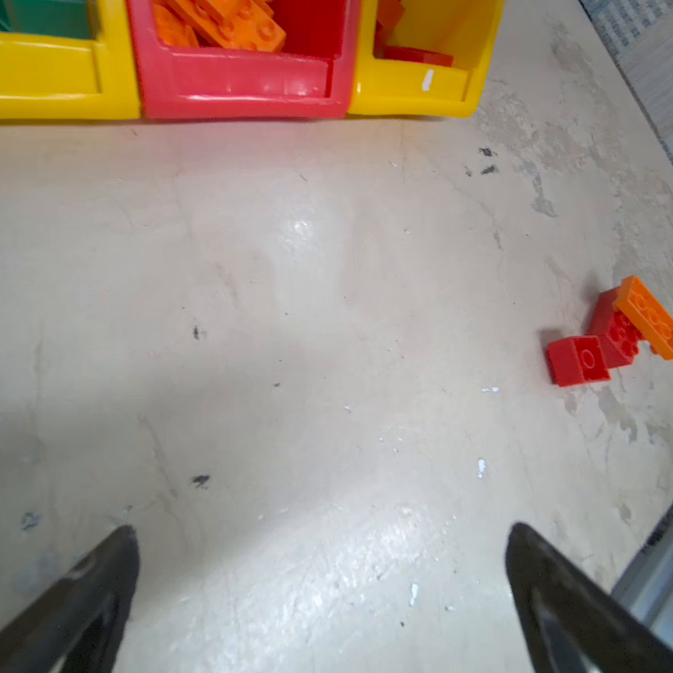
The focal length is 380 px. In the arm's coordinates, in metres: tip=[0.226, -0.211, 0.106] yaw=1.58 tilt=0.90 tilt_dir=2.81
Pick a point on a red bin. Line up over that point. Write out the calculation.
Red bin: pixel (198, 82)
Where the gripper would land: (240, 514)
Gap right in the picture ≈ -0.042 m
Gap up in the picture ≈ 0.187 m
Picture right, in the arm's axes = (cos(yaw), sin(yaw)) = (cos(1.58), sin(1.58)) = (-0.009, 1.000)
Picture up, in the arm's axes = (-sin(yaw), cos(yaw)) = (-1.000, -0.009)
Move = gap right * picture right + gap up * picture up = -0.042 * (-0.009, 1.000) + 0.187 * (-1.000, -0.009) = (-0.187, -0.044) m
New position = tip + move = (0.226, -0.211) + (-0.187, -0.044) = (0.039, -0.255) m
Distance to move = sqrt((-0.187)^2 + (-0.044)^2) = 0.192 m
Lined up to begin with (within 0.02 m)? 0.192 >= 0.02, so no
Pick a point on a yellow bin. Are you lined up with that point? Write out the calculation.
Yellow bin: pixel (449, 26)
Where the gripper would land: (240, 514)
Gap right in the picture ≈ 0.125 m
Gap up in the picture ≈ 0.311 m
Picture right, in the arm's axes = (cos(yaw), sin(yaw)) = (cos(1.58), sin(1.58)) = (-0.009, 1.000)
Picture up, in the arm's axes = (-sin(yaw), cos(yaw)) = (-1.000, -0.009)
Move = gap right * picture right + gap up * picture up = 0.125 * (-0.009, 1.000) + 0.311 * (-1.000, -0.009) = (-0.312, 0.122) m
New position = tip + move = (0.226, -0.211) + (-0.312, 0.122) = (-0.086, -0.089) m
Distance to move = sqrt((-0.312)^2 + 0.122^2) = 0.335 m
Lined up (within 0.02 m)? 0.335 >= 0.02, so no
